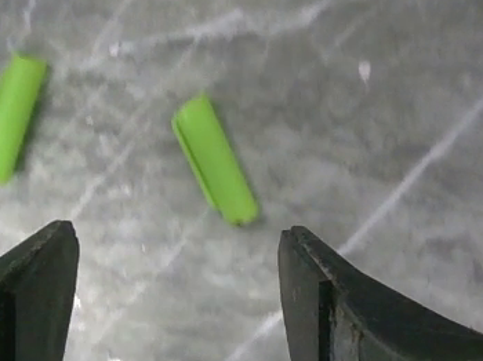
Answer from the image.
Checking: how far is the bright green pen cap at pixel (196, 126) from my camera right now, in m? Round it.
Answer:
That's 0.19 m.
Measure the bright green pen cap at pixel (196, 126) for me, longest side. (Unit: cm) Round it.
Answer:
It measures roughly 4 cm.
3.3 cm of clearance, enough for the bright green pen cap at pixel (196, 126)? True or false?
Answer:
true
